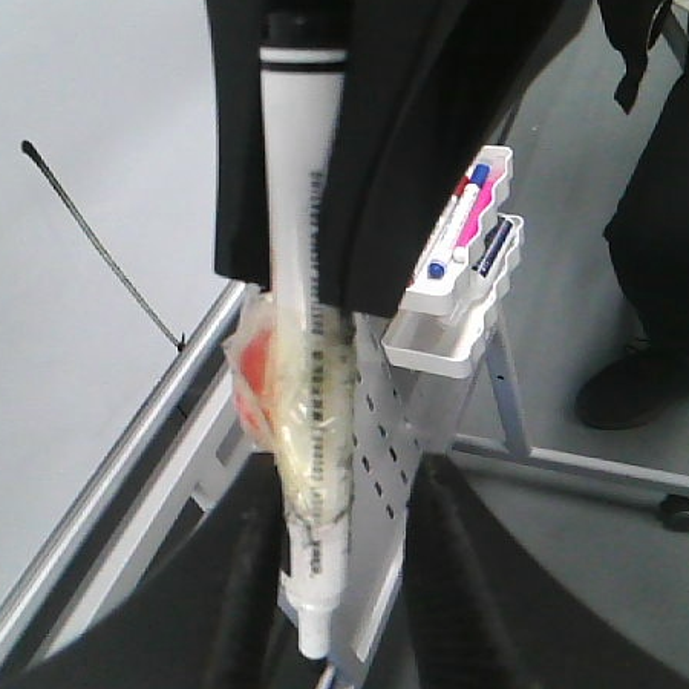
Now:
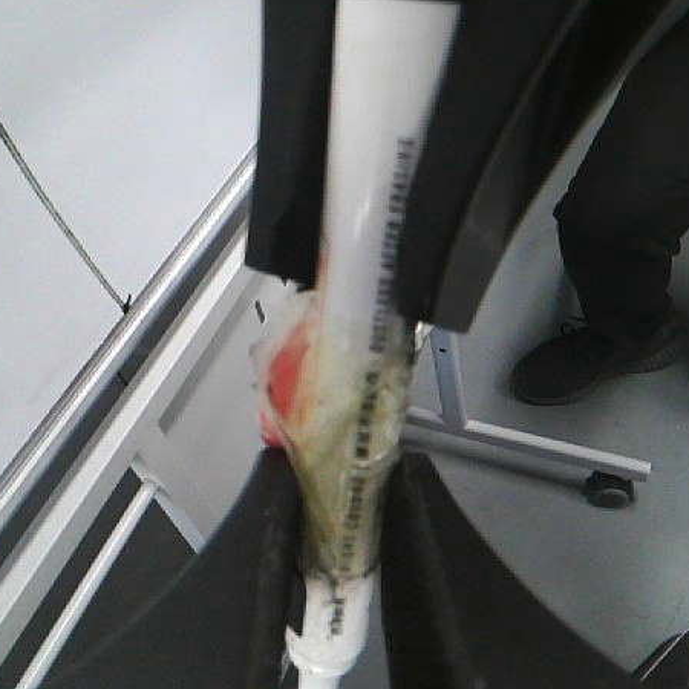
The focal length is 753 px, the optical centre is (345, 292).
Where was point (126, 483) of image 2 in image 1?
[187, 513]
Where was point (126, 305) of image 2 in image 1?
[181, 344]
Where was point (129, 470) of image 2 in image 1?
[190, 501]
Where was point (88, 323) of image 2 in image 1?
[147, 363]
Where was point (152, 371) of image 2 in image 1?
[208, 405]
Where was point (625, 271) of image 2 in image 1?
[682, 288]
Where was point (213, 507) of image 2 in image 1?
hidden
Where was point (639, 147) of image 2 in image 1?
[684, 163]
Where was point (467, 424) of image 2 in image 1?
[532, 452]
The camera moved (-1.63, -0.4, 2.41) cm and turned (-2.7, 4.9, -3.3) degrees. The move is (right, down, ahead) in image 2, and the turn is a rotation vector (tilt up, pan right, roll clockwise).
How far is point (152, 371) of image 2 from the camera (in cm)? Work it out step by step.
Same point in image 1: (208, 405)
Lens distortion: small
Corrected for the turn = (208, 405) rotated by (2.7, -4.9, 3.3) degrees = (136, 361)
Disparity in x = 136 - 152 = -16 px
Pixels from centre = 136 - 345 = -209 px
Depth = (focal length × move right - pixels from centre × move ahead) / disparity = (753 × (-1.63) - (-209) × 2.41) / (-16) = (-1227.39 - (-503.69)) / (-16) = -723.7 / (-16) = 45.2 cm
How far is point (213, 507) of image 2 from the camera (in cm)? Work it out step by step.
Same point in image 1: hidden, so can't triangulate
Estimated depth ≈ 53.6 cm
